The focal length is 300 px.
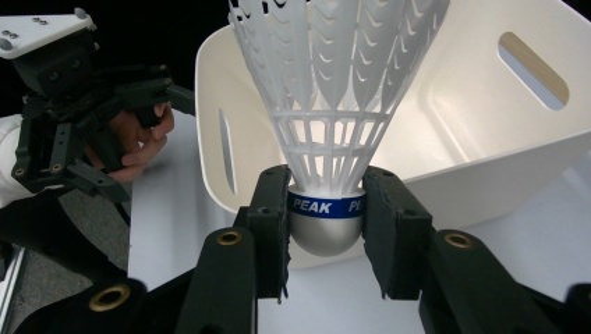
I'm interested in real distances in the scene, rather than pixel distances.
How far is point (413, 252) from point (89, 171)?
0.695 feet

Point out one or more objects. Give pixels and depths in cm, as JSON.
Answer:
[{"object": "white plastic shuttlecock", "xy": [328, 105], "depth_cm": 7.1}]

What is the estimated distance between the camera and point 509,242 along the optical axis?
271mm

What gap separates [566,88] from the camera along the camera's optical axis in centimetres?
22.7

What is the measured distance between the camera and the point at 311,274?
0.280m

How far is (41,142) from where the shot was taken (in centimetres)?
21.9

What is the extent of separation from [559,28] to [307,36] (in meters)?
0.261

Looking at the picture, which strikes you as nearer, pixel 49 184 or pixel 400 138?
pixel 49 184

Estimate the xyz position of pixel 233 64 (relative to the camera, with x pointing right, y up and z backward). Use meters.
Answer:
(-0.056, 0.093, -0.275)

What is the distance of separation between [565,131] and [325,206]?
0.822 ft

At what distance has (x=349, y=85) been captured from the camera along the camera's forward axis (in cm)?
7.0

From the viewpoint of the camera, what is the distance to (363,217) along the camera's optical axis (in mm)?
88

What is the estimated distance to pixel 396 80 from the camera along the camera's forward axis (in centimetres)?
7.1

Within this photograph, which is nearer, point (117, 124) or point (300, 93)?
point (300, 93)

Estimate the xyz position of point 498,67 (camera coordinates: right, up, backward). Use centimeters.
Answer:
(19.0, 9.3, -28.1)

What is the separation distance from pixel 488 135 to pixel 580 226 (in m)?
0.110

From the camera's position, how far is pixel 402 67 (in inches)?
2.75

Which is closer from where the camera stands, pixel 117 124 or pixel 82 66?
pixel 82 66
